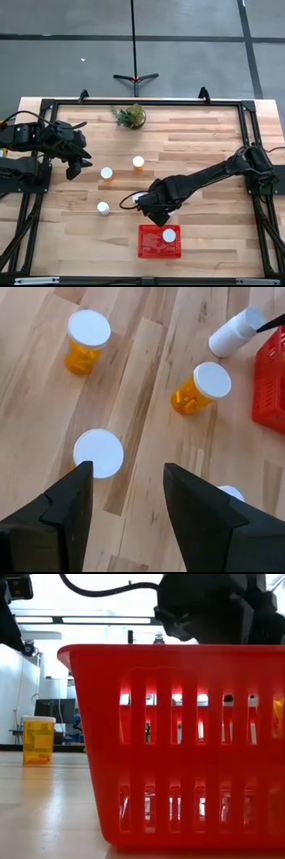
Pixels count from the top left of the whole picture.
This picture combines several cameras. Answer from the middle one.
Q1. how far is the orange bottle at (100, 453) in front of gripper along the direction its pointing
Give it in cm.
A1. Roughly 11.1 cm.

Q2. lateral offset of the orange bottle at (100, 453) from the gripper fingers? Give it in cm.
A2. 1.8 cm to the left.

